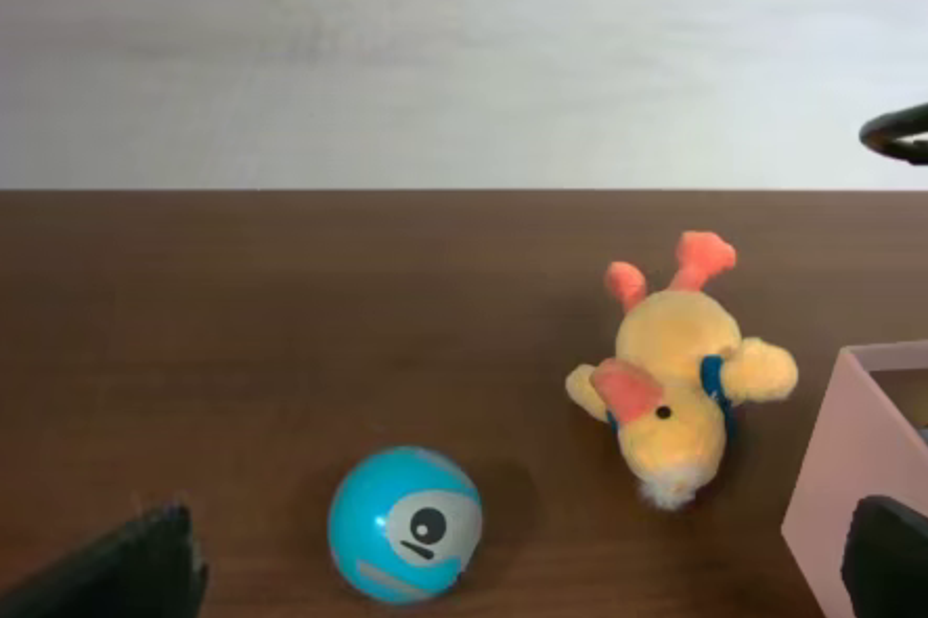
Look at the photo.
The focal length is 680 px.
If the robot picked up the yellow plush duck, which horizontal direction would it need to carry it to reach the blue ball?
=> left
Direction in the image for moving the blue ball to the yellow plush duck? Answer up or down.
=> up
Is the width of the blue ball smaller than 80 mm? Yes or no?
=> yes
